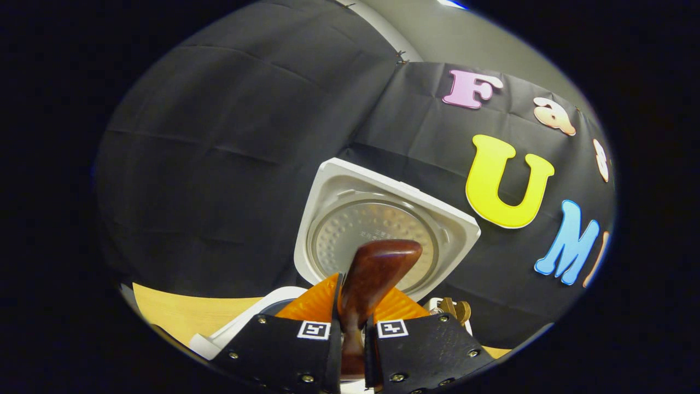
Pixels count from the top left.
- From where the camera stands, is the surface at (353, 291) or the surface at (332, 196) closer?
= surface at (353, 291)
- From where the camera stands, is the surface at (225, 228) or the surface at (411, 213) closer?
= surface at (411, 213)
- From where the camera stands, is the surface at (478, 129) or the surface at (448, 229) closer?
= surface at (448, 229)
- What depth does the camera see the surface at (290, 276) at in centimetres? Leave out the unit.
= 72.4
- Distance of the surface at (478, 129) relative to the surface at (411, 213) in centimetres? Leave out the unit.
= 59.0
